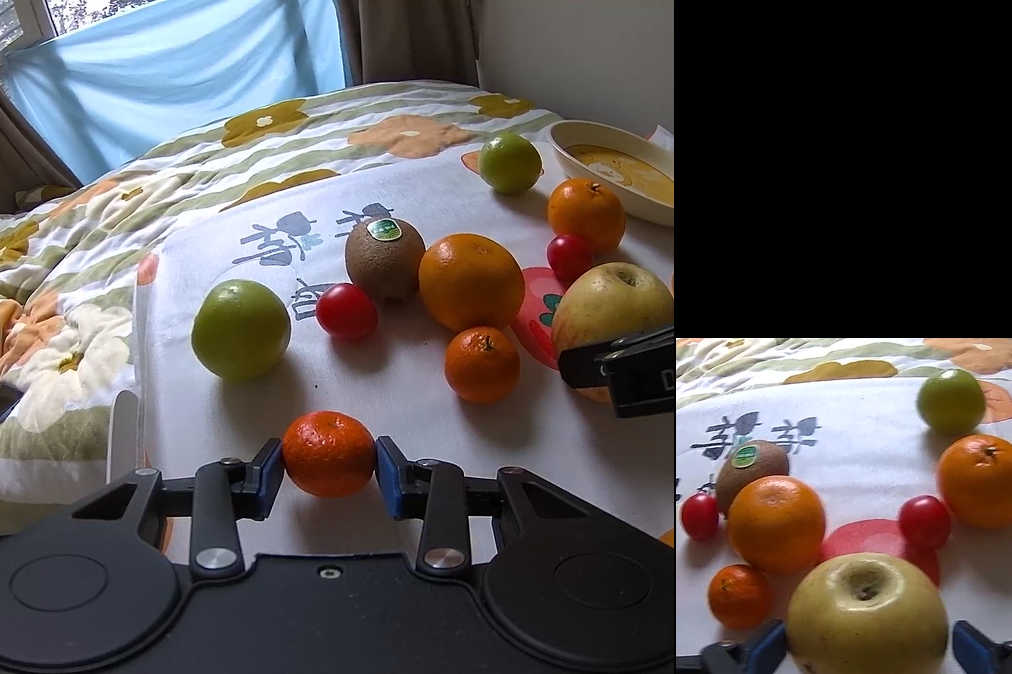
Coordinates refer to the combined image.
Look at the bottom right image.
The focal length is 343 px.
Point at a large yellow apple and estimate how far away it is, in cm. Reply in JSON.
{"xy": [867, 630], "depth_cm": 10.8}
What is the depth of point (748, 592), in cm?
17.2
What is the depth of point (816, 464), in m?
0.261
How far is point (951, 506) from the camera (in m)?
0.200
